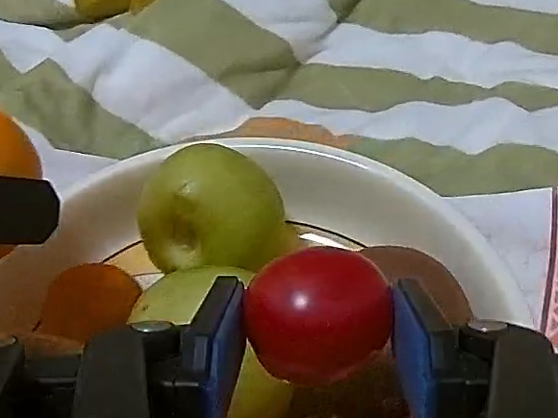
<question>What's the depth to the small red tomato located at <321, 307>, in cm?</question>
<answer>13.0 cm</answer>
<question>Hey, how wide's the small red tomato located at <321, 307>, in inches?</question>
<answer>1.1 in</answer>
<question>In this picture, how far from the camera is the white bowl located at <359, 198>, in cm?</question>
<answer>26.4 cm</answer>
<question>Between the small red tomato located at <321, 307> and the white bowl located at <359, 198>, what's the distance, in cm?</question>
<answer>13.5 cm</answer>
